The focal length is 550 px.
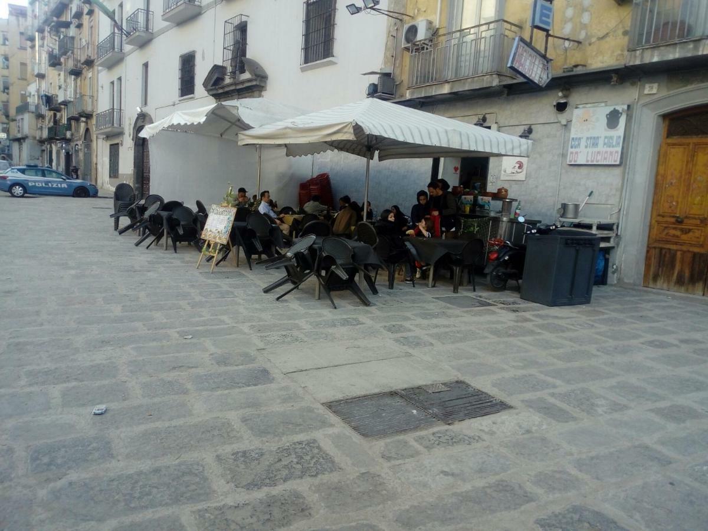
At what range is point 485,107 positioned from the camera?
10.4 meters

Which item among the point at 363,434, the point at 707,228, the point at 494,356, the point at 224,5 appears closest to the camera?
the point at 363,434

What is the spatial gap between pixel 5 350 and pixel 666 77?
8.87m

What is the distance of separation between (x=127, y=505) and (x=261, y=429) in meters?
0.87

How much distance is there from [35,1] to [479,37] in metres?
52.7

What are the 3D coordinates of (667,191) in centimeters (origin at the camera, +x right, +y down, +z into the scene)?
(476, -112, 828)

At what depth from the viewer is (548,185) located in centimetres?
941

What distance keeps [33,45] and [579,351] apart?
59709mm

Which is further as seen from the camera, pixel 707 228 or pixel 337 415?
pixel 707 228

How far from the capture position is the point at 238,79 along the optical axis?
17.0 meters

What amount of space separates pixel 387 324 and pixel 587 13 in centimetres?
661

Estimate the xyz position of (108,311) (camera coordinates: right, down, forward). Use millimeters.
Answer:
(-2392, 445, 5312)

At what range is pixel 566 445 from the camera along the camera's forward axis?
306cm

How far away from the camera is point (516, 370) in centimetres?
429

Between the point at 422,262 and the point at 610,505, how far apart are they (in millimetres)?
5193

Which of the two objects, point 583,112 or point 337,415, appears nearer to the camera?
point 337,415

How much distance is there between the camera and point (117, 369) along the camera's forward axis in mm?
3805

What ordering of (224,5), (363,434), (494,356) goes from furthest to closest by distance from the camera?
(224,5)
(494,356)
(363,434)

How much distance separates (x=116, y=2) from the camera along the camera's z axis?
88.2ft

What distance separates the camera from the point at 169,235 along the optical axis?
385 inches

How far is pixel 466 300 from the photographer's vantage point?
6953 millimetres

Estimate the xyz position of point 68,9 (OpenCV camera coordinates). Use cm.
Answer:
(-1936, -1735, 3703)

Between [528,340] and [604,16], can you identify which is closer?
[528,340]
